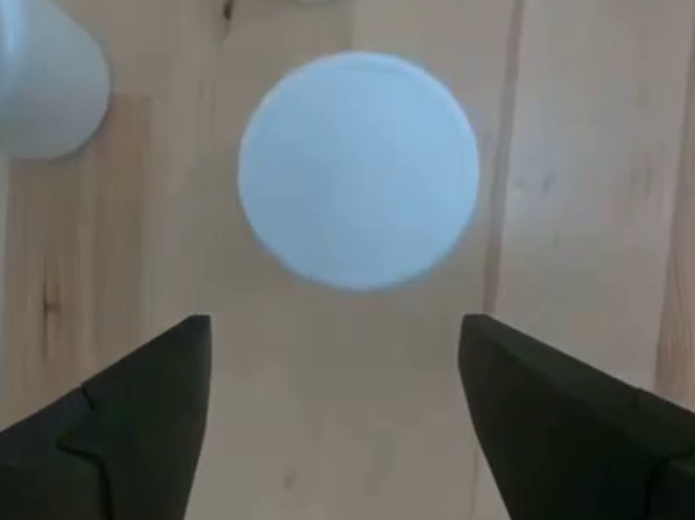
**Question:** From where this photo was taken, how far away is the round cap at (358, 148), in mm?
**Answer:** about 85 mm

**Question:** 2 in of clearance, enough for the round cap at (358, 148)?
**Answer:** yes

